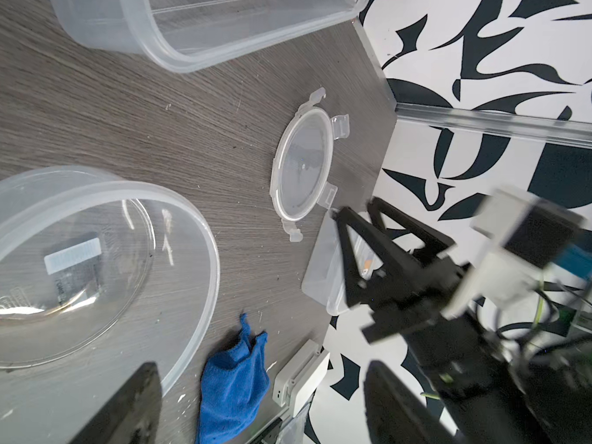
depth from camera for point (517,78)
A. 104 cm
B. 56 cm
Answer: B
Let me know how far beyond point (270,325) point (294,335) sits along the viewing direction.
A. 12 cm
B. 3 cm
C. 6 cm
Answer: A
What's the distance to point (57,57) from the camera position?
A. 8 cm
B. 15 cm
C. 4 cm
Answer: B
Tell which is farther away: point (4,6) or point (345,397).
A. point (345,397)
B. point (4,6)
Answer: A
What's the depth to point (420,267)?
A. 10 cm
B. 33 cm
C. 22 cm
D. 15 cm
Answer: C
